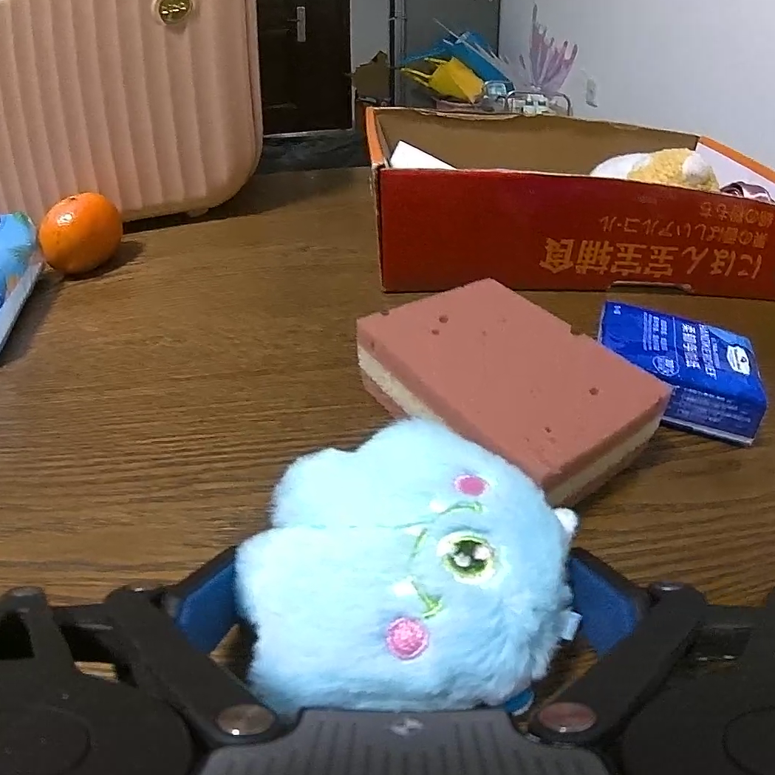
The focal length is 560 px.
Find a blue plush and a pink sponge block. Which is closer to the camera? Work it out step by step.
Blue plush: at (405, 578), depth: about 11.8 cm
Pink sponge block: at (475, 358), depth: about 19.1 cm
Depths: 11.8 < 19.1
Closer to the camera: blue plush
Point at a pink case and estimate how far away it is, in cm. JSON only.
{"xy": [56, 88], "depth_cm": 29.4}
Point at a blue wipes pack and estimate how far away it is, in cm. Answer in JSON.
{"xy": [708, 365], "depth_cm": 20.1}
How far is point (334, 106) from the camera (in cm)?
407.2
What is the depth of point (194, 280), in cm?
31.4
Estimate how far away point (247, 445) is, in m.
0.205
